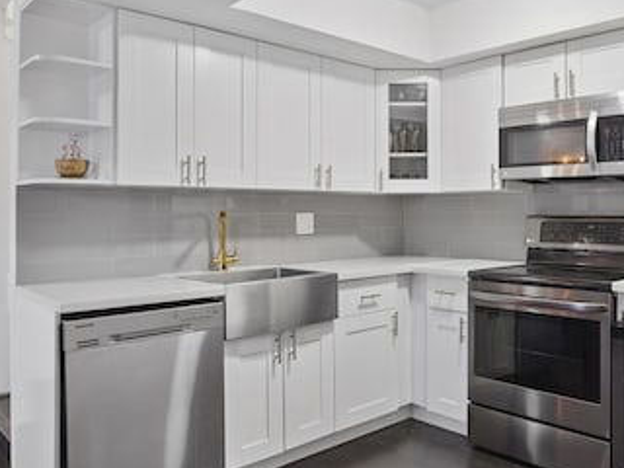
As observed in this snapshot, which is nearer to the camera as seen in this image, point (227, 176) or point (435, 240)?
point (227, 176)

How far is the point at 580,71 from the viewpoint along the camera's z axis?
10.2ft

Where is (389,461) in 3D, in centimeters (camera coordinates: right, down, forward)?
(39, 113, 315)

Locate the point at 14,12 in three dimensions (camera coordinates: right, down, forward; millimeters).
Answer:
(-1341, -1019, 3040)

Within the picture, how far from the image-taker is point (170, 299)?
2.64 meters

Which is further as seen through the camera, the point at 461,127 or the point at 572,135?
the point at 461,127

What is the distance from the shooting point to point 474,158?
364 cm

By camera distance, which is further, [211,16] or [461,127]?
[461,127]

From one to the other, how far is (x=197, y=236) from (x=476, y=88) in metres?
1.83

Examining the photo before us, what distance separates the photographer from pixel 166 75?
122 inches

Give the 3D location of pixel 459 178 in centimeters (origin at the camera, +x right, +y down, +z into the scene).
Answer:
(90, -34, 373)

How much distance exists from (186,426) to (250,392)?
1.13 ft

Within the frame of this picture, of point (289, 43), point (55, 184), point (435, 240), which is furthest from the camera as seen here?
point (435, 240)

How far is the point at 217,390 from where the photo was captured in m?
2.78

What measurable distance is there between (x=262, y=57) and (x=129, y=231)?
45.2 inches

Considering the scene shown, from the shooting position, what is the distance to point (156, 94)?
121 inches

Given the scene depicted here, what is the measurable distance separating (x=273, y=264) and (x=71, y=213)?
45.1 inches

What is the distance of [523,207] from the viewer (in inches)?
145

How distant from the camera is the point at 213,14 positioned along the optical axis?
3.01 meters

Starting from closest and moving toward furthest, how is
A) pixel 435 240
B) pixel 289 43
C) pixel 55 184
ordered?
pixel 55 184
pixel 289 43
pixel 435 240

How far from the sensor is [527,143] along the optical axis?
3.32 metres

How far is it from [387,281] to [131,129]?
5.05ft

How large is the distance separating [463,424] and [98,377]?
192 centimetres
